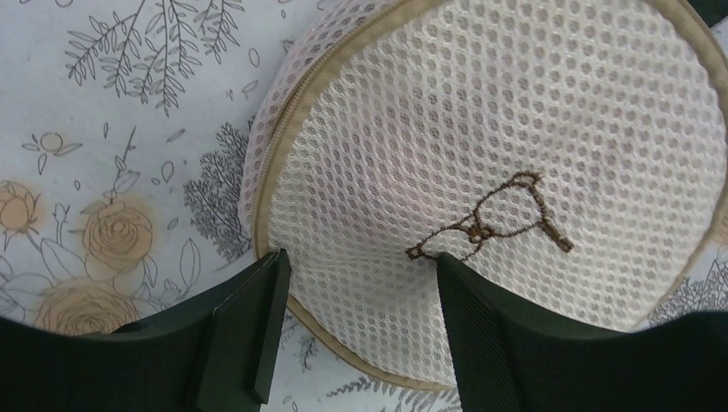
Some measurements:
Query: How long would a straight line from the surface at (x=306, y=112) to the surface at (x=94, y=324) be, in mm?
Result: roughly 129 millimetres
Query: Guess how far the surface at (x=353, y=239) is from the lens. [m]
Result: roughly 0.139 metres
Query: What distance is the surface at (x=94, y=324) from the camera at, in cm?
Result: roughly 15.4 centimetres
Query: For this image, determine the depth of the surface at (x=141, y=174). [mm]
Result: roughly 151 millimetres
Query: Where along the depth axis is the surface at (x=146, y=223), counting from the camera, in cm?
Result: roughly 15.3 centimetres
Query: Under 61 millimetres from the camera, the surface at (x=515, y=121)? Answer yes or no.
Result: no
